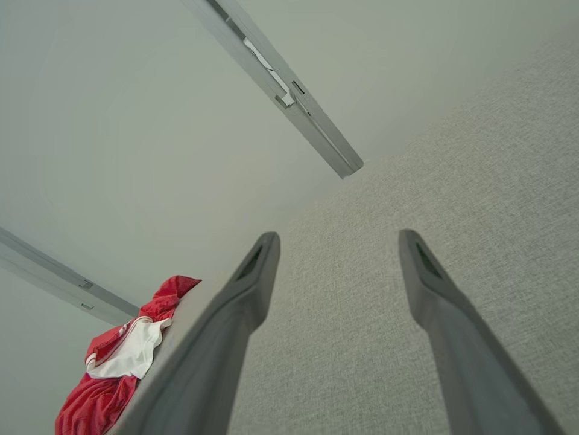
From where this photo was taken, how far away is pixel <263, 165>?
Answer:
The camera is 80.6 centimeters from pixel <263, 165>.
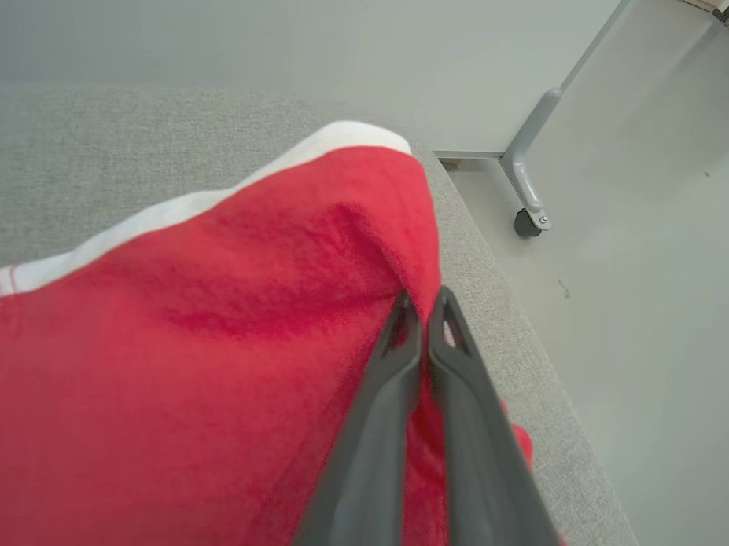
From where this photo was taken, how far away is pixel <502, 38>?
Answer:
The camera is 58.6 centimeters from pixel <502, 38>.
